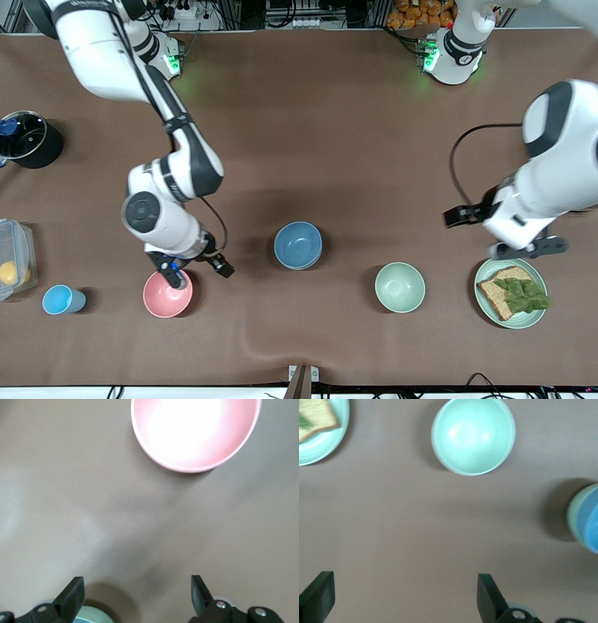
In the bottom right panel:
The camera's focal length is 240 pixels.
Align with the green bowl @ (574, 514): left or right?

Right.

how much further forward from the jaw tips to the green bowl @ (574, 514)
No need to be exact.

28 centimeters.

